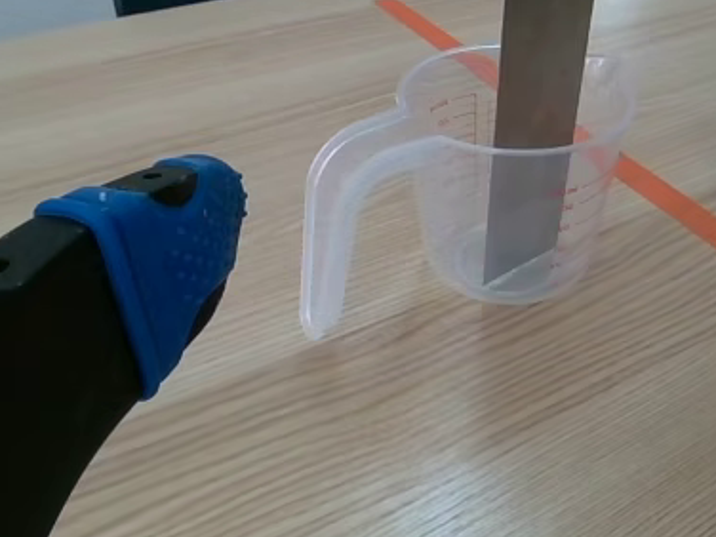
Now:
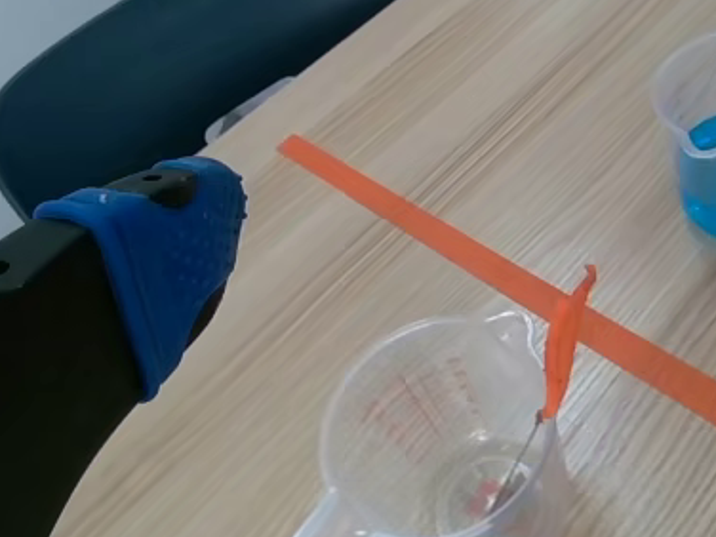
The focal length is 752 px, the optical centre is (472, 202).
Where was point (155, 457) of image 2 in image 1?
[184, 151]
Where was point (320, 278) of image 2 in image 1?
[388, 85]
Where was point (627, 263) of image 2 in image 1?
[682, 147]
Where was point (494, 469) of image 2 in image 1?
hidden
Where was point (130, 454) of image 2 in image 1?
[160, 143]
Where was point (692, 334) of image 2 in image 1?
out of view
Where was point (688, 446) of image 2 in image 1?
[708, 270]
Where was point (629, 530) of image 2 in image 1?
[635, 309]
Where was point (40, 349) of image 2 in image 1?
on the gripper
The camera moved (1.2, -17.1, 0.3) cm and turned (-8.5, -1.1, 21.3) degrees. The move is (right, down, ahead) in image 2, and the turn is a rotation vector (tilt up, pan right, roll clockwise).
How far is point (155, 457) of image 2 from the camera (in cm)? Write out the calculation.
In image 1: (184, 151)
Lens distortion: small
Without the rotation = (184, 151) rotated by (8.5, 1.1, -21.3) degrees = (178, 147)
Shift in y = 147 − 457 = -310 px
Pixels from centre = 147 − 202 = -55 px
Depth = (focal length × move down − pixels from centre × move ahead) / shift = (752 × (-17.1) − (-55) × 0.3) / (-310) = (-12859.2 − (-16.5)) / (-310) = -12842.7 / (-310) = 41.4 cm
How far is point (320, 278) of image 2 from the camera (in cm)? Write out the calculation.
In image 1: (388, 85)
Lens distortion: small
Without the rotation = (388, 85) rotated by (8.5, 1.1, -21.3) degrees = (341, 8)
Shift in y = 8 − 278 = -270 px
Pixels from centre = 8 − 202 = -194 px
Depth = (focal length × move down − pixels from centre × move ahead) / shift = (752 × (-17.1) − (-194) × 0.3) / (-270) = (-12859.2 − (-58.2)) / (-270) = -12801 / (-270) = 47.4 cm
